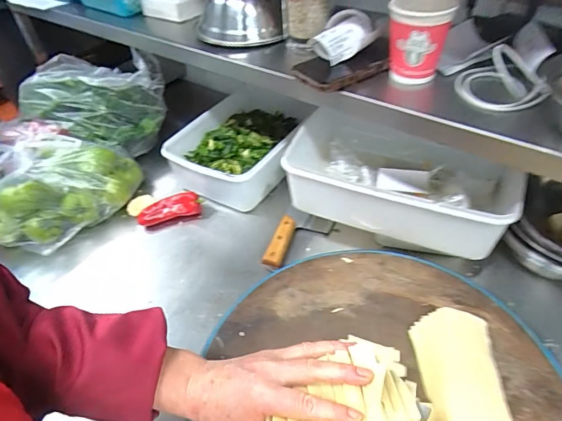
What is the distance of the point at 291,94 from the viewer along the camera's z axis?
574 millimetres

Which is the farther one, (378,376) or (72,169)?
(72,169)

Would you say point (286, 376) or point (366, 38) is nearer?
point (286, 376)

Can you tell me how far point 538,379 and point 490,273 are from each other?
0.27m

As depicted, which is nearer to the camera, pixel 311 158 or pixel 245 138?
pixel 311 158

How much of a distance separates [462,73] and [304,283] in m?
0.35

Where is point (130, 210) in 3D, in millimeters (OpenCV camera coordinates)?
(-297, 1, 772)

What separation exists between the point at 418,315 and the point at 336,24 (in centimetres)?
40.8

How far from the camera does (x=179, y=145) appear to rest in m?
0.81

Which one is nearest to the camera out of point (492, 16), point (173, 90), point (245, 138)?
point (492, 16)

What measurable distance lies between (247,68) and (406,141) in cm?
28.8

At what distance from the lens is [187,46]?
671 mm

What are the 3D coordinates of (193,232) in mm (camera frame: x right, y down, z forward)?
(-168, 42, 746)

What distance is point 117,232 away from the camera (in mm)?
757

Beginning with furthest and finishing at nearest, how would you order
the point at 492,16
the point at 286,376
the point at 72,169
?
the point at 72,169 → the point at 492,16 → the point at 286,376

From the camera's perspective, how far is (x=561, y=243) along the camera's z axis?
0.54 meters

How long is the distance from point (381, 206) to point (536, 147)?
19.4 cm

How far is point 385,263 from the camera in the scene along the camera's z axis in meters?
0.56

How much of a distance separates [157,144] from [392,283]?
2.121 feet

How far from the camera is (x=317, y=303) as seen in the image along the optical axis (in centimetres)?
52.5

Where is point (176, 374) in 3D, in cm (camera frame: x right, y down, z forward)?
(-9.1, 14.2, 34.0)

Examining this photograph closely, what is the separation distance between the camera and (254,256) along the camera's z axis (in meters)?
0.67

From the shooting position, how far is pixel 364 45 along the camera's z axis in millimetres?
534
